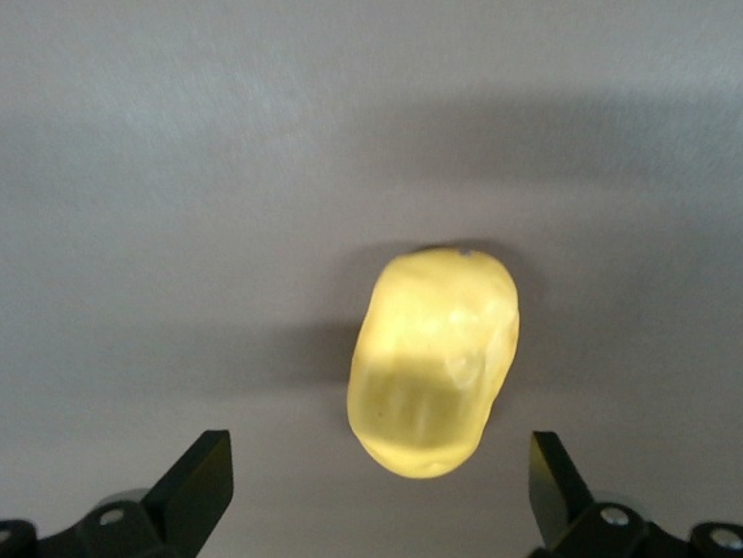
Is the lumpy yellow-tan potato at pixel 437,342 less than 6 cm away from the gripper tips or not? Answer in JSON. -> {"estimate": true}
